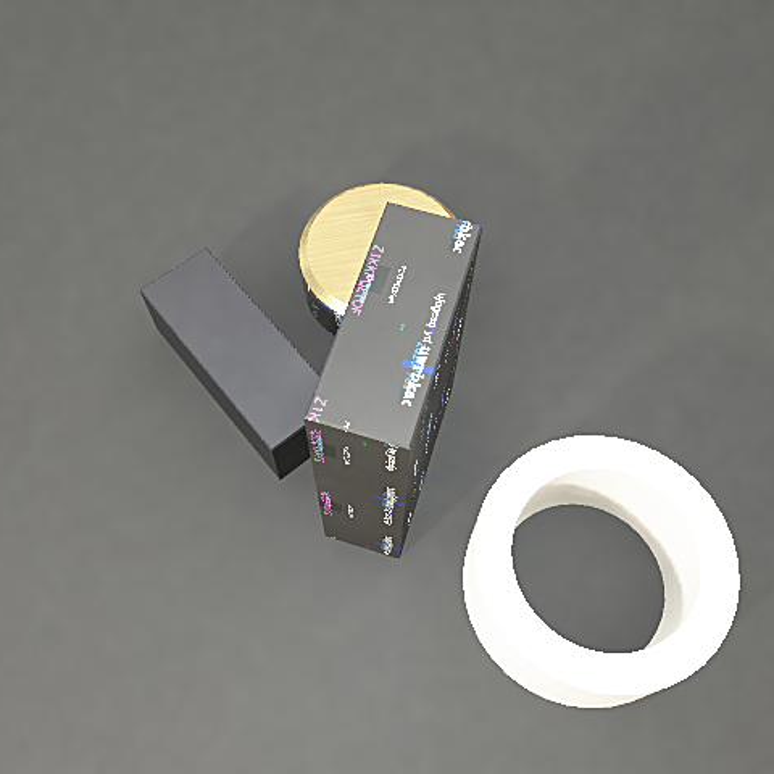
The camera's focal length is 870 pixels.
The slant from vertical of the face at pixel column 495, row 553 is 90°.
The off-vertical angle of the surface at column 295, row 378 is 90°.
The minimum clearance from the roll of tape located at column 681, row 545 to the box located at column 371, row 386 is 28 mm.
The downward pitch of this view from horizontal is 64°.
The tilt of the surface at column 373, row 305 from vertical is 90°.
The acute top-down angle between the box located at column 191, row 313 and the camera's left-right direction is 50°.
